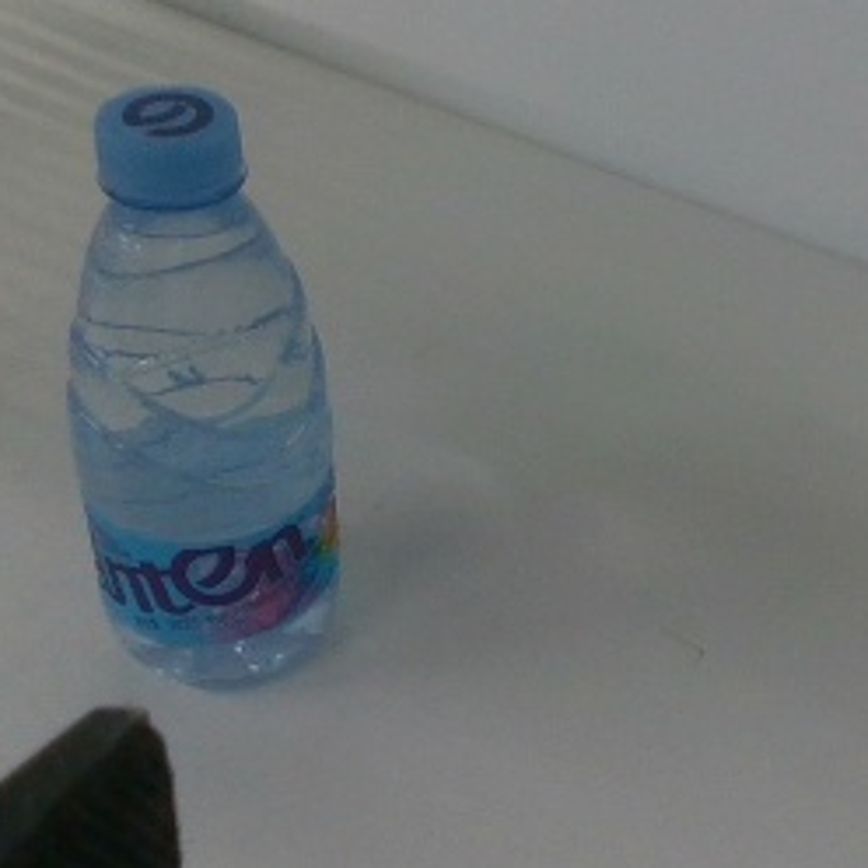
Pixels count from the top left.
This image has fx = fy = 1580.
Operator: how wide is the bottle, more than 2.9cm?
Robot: Yes
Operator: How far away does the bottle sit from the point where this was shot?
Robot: 37.6cm
